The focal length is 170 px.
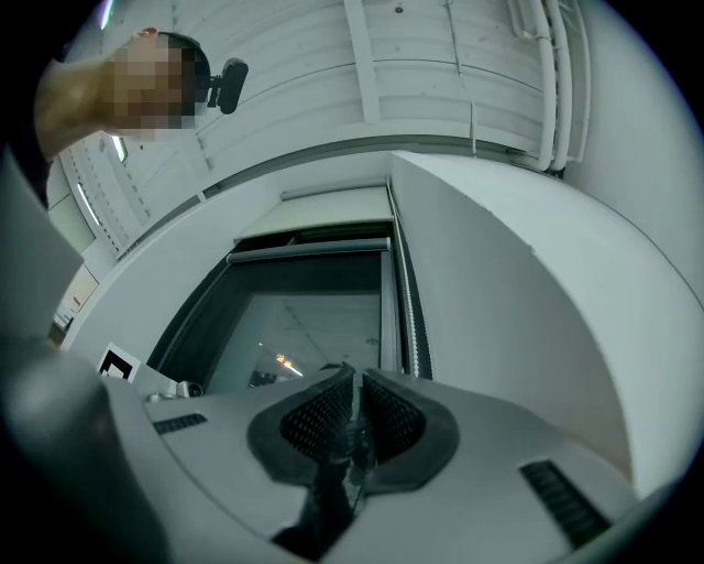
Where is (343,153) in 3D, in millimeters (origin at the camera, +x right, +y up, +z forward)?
(-72, 958, 1061)

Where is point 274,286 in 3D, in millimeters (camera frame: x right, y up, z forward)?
(-251, -15, 500)

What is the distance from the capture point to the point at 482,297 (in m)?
0.113

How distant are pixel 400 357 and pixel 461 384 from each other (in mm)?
156

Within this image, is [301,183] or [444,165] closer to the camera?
[444,165]

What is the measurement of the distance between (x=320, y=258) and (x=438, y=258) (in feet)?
1.360

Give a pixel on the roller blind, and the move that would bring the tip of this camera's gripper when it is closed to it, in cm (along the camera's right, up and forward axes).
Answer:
[329,210], offset (-10.6, 38.8, 63.7)

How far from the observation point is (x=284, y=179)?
1.026 m

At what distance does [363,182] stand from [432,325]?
39.72 inches

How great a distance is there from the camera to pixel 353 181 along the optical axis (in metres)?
0.989

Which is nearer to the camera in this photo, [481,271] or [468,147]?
[481,271]

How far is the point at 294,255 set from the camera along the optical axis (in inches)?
22.11

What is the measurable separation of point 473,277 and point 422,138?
1.333 meters

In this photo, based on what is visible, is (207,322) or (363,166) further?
(363,166)

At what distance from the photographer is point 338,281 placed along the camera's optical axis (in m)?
0.480

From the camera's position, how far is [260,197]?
2.835ft

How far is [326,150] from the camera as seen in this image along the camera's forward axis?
1054mm

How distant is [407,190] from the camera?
16.68 inches
